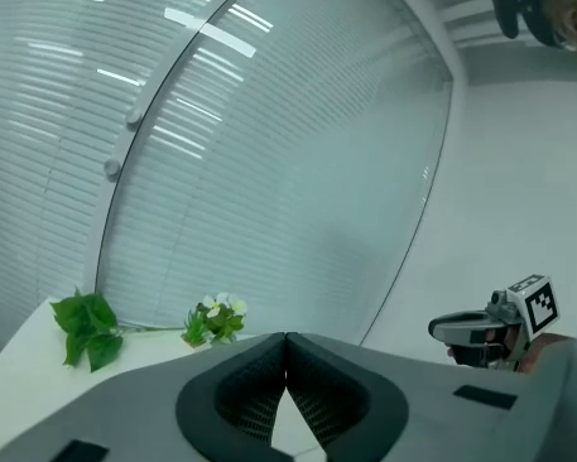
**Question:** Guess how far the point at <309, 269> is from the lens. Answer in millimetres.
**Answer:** The z-distance from the camera to the point at <309, 269> is 631 millimetres.

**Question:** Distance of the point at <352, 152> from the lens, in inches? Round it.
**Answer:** In camera coordinates, the point at <352, 152> has a depth of 24 inches.

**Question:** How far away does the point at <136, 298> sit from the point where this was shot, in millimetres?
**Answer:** The distance from the camera to the point at <136, 298> is 397 millimetres.

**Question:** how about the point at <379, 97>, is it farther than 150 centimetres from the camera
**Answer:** no

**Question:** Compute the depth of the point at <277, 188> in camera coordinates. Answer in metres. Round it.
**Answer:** In camera coordinates, the point at <277, 188> has a depth of 0.52 metres.

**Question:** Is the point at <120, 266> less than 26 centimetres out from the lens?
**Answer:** no

